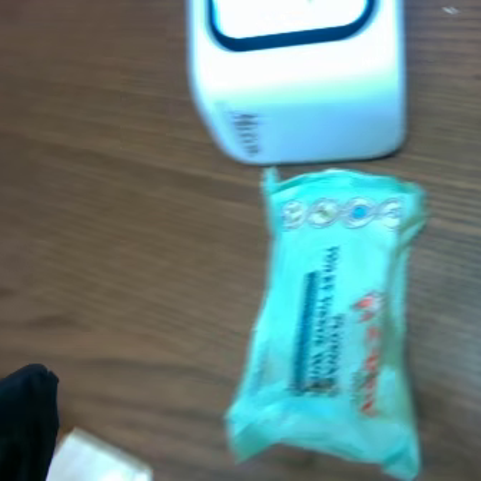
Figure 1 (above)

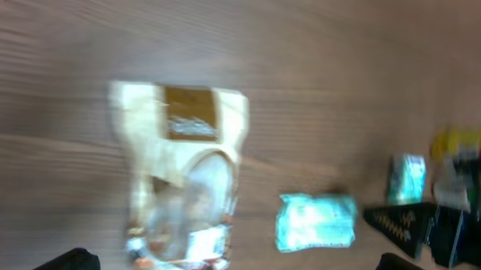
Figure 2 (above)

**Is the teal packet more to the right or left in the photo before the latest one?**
right

